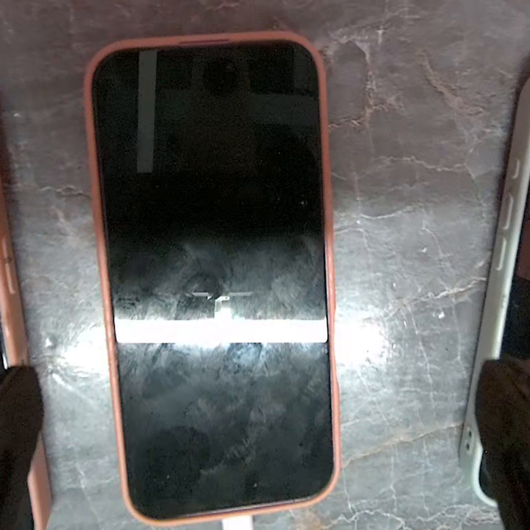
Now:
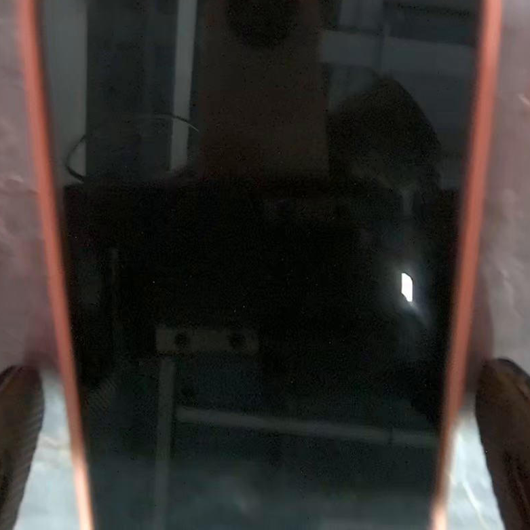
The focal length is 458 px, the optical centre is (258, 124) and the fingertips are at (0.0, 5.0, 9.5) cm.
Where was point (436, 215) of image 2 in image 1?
[312, 186]
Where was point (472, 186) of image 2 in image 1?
[330, 170]
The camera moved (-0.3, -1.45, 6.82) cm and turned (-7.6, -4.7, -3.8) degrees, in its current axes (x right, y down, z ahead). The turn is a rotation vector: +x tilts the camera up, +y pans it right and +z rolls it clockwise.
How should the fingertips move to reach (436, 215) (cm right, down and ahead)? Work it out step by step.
In image 1: (312, 186)
Lens distortion: small
Without the rotation = (312, 186) rotated by (7.6, 4.7, 3.8) degrees = (348, 130)
Disparity in x = 348 - 436 = -88 px
Pixels from centre = 348 - 258 = 90 px
Depth = (focal length * move right - pixels from centre * move ahead) / disparity = (458 * (-0.3) - 90 * 6.82) / (-88) = (-137.4 - 613.8) / (-88) = -751.2 / (-88) = 8.5 cm
Right of the camera = (x - centre x) * depth / focal length = (436 - 258) * 8.5 / 458 = 3.3 cm
Down from the camera = (y - centre y) * depth / focal length = (215 - 124) * 8.5 / 458 = 1.7 cm
From the fingertips = (right, down, depth) - fingertips = (3.3, 1.7, 8.5) - (0.0, 5.0, 9.5) = (3.3, -3.3, -1.0) cm
Between the fingers? no
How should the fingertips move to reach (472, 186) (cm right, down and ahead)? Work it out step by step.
In image 1: (330, 170)
Lens distortion: small
Without the rotation = (330, 170) rotated by (7.6, 4.7, 3.8) degrees = (367, 115)
Disparity in x = 367 - 472 = -105 px
Pixels from centre = 367 - 258 = 109 px
Depth = (focal length * move right - pixels from centre * move ahead) / disparity = (458 * (-0.3) - 109 * 6.82) / (-105) = (-137.4 - 743.38) / (-105) = -880.78 / (-105) = 8.4 cm
Right of the camera = (x - centre x) * depth / focal length = (472 - 258) * 8.4 / 458 = 3.9 cm
Down from the camera = (y - centre y) * depth / focal length = (186 - 124) * 8.4 / 458 = 1.1 cm
From the fingertips = (right, down, depth) - fingertips = (3.9, 1.1, 8.4) - (0.0, 5.0, 9.5) = (3.9, -3.9, -1.1) cm
Between the fingers? no
